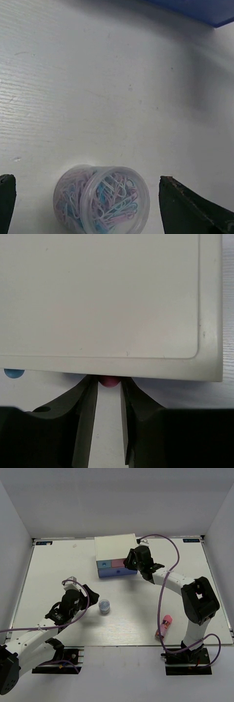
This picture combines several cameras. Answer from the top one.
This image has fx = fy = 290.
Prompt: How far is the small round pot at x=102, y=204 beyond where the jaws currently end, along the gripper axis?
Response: Around 2.0 centimetres forward.

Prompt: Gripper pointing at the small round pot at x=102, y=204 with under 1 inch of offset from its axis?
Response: Nope

